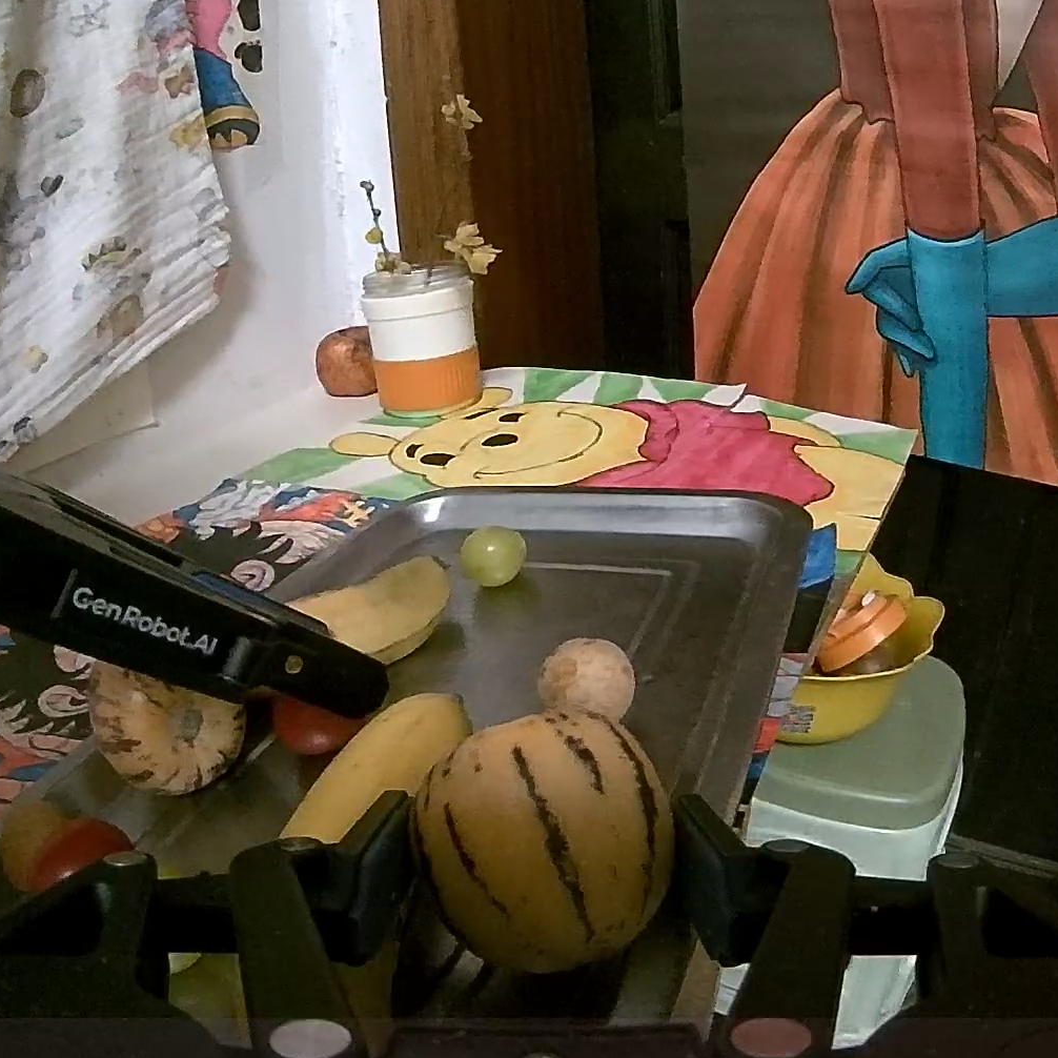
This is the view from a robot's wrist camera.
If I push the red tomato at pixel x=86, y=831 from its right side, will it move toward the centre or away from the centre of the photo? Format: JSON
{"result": "away from the centre"}
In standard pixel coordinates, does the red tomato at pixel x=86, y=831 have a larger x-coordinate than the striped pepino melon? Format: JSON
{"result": "no"}
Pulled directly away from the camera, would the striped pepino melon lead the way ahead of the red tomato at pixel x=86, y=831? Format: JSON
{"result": "no"}
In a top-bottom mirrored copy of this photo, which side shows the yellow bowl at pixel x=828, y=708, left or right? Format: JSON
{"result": "right"}
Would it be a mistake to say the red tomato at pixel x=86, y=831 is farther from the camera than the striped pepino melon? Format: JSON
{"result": "no"}
